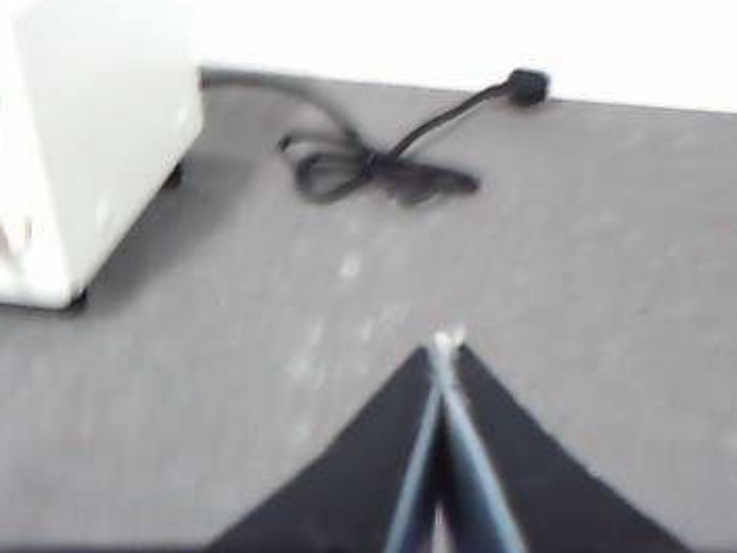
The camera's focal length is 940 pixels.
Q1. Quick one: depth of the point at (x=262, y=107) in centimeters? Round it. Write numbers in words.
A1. seventy-six centimetres

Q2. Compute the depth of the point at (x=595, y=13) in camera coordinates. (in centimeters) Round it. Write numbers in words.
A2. seventy-three centimetres

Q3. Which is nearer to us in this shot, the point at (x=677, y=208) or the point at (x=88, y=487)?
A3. the point at (x=88, y=487)

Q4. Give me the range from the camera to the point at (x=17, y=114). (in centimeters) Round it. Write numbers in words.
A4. forty-six centimetres

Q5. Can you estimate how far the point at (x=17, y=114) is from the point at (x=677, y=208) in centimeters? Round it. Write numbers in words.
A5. forty-three centimetres

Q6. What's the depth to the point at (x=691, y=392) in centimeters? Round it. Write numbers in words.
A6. fifty-one centimetres

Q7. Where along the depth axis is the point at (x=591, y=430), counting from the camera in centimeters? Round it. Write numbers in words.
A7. forty-nine centimetres

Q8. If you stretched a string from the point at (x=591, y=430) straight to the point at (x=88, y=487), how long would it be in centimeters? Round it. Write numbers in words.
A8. twenty-four centimetres

